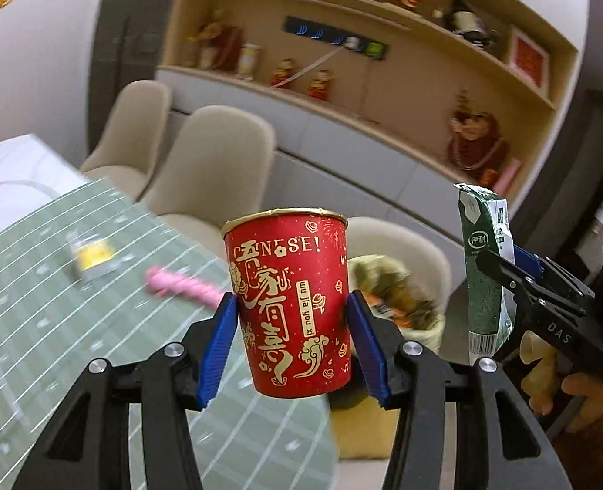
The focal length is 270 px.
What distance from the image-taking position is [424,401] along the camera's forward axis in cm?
5.6

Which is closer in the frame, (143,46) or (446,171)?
(446,171)

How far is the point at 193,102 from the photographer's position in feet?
3.282

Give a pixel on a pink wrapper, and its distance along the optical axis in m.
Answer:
(180,290), 0.374 m

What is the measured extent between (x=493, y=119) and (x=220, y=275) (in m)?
1.198

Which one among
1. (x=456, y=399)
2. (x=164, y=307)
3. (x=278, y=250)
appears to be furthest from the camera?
(x=164, y=307)

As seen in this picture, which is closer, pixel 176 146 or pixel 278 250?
pixel 278 250

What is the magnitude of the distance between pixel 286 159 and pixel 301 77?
444 mm

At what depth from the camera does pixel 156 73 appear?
977 millimetres

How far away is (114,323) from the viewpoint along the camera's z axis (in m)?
0.302

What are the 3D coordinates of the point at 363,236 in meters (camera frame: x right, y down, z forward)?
(0.122, -0.016, 0.514)

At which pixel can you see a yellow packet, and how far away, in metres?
(91, 257), 0.329 metres

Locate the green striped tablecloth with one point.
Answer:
[32,327]

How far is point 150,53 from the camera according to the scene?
37.19 inches

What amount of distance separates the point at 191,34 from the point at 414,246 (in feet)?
4.598

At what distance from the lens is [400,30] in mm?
802

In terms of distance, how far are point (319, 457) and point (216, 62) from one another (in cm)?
150.8

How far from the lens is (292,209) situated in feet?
0.364

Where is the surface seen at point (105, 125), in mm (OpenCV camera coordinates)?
(-1290, -778, 1281)

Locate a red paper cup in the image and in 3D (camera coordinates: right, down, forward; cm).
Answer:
[291, 301], at (-0.4, 2.3, 10.8)

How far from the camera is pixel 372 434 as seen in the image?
49.9 cm
